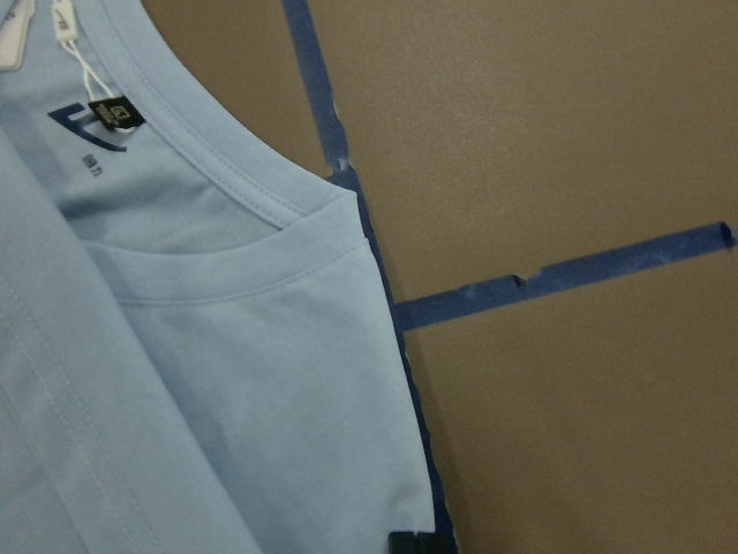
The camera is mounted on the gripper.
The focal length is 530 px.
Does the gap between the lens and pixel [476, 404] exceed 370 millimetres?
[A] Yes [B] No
[B] No
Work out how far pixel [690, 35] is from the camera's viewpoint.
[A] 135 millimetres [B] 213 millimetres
[B] 213 millimetres
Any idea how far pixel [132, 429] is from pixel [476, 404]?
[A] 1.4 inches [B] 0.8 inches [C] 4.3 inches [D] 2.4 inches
[C] 4.3 inches
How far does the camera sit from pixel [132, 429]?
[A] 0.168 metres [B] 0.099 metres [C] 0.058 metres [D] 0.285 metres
[A] 0.168 metres
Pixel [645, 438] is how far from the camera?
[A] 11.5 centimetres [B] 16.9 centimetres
[B] 16.9 centimetres
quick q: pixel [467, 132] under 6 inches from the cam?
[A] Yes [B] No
[B] No
